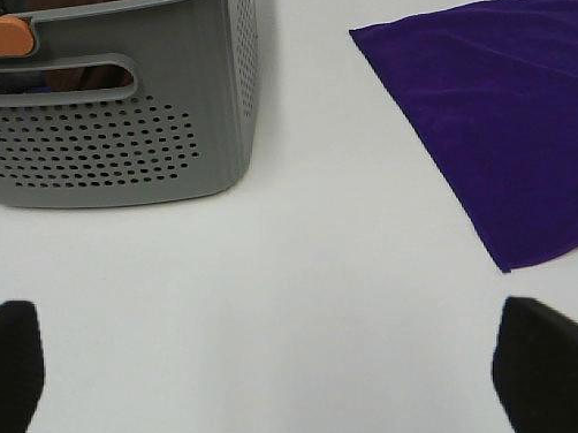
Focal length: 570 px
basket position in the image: <100, 112>
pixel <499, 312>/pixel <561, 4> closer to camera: Pixel <499, 312>
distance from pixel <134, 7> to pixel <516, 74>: 38.4 cm
